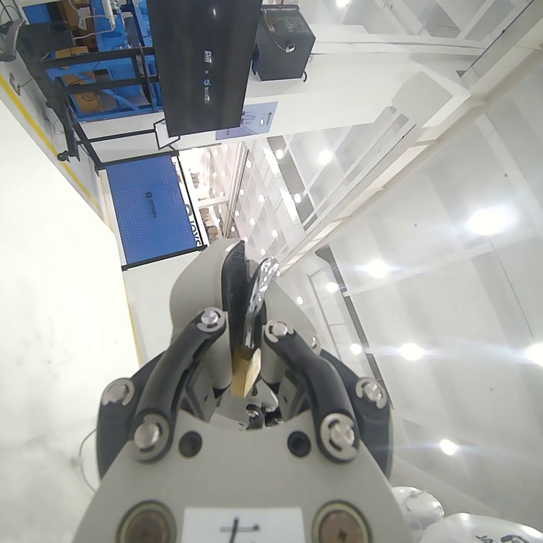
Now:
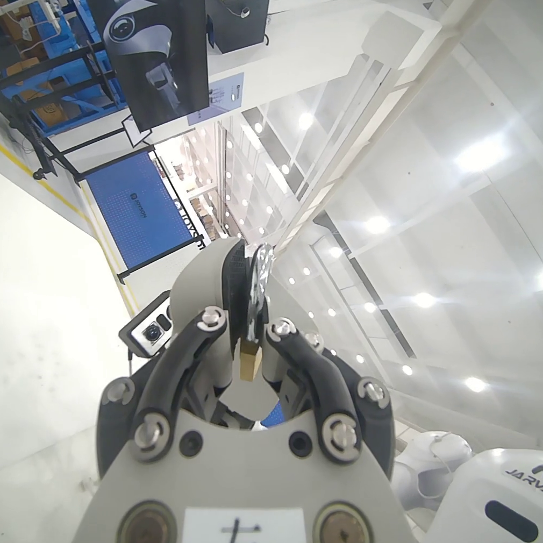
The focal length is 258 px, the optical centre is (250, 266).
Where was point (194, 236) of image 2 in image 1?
[198, 245]
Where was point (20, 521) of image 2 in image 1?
[11, 505]
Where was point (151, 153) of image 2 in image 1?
[174, 158]
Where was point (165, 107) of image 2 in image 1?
[196, 118]
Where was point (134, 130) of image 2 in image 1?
[163, 134]
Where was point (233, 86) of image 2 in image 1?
[265, 112]
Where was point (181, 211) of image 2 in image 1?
[190, 217]
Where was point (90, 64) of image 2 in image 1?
[137, 65]
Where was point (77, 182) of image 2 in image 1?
[96, 170]
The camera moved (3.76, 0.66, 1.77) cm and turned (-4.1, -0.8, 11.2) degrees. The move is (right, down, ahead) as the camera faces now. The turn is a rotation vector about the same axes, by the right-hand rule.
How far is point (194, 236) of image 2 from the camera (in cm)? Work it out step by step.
Same point in image 1: (198, 245)
Lens distortion: small
Corrected for the turn = (198, 245) rotated by (4.1, 0.8, -11.2) degrees = (196, 237)
Shift in x = 196 - 194 = 2 px, too small to triangulate
Depth by eye ≈ 339.0 cm
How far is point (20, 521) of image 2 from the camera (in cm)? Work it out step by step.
Same point in image 1: (11, 505)
Lens distortion: too large to triangulate
Depth by eye ≈ 18.4 cm
